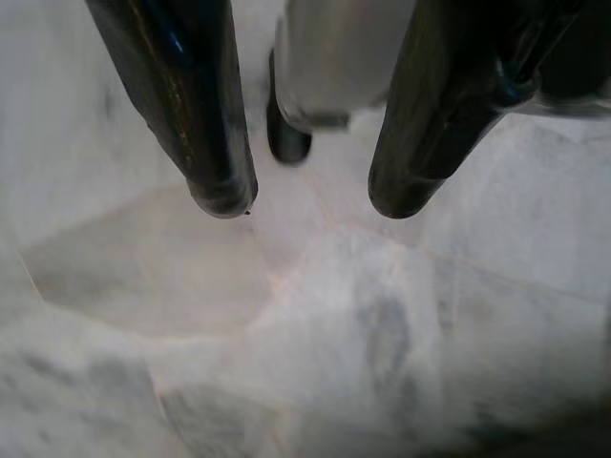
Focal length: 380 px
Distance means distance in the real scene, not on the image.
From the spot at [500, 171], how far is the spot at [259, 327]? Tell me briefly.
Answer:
Straight line: 500 millimeters.
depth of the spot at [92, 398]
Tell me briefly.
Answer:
Maybe 574 millimeters.
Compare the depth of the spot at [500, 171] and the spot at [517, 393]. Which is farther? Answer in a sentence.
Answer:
The spot at [517, 393] is the more distant one.
